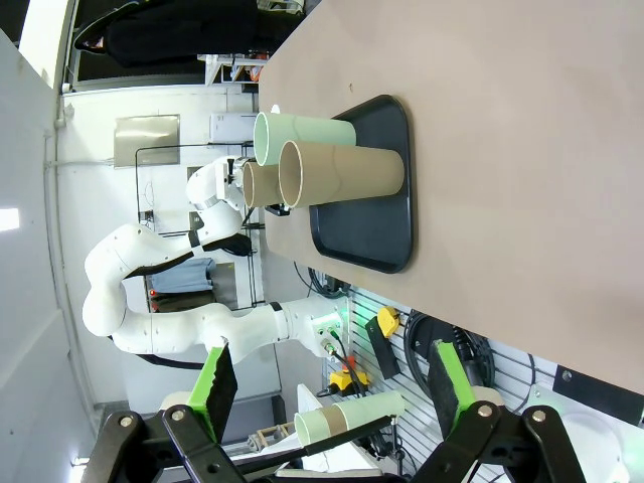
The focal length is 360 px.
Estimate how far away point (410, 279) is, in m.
0.513
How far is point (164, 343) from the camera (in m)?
0.875
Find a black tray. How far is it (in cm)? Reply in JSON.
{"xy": [367, 233], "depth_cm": 60.2}
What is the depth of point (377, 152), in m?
0.482
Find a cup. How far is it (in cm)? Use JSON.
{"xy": [274, 130], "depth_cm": 52.2}
